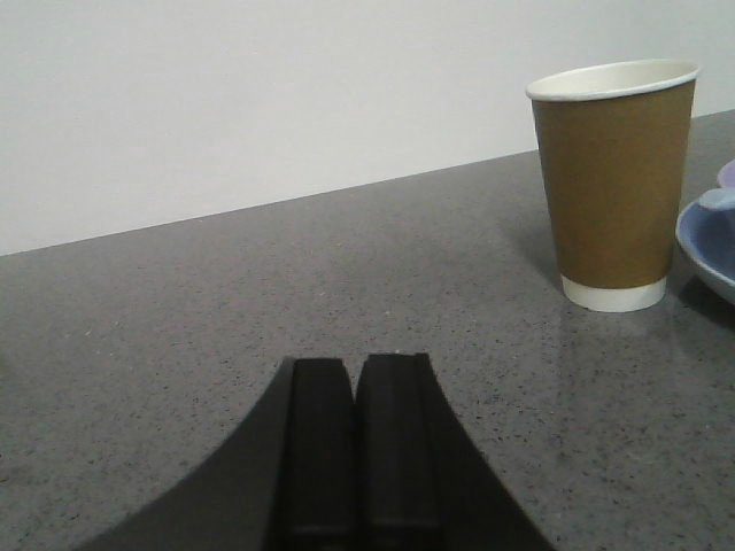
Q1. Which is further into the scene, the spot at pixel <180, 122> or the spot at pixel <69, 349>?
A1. the spot at pixel <180, 122>

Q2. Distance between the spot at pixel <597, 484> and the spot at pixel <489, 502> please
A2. 19.1cm

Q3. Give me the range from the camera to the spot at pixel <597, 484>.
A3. 23.6cm

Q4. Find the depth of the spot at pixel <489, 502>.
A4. 7.6cm

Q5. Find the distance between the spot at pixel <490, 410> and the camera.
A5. 28.7cm

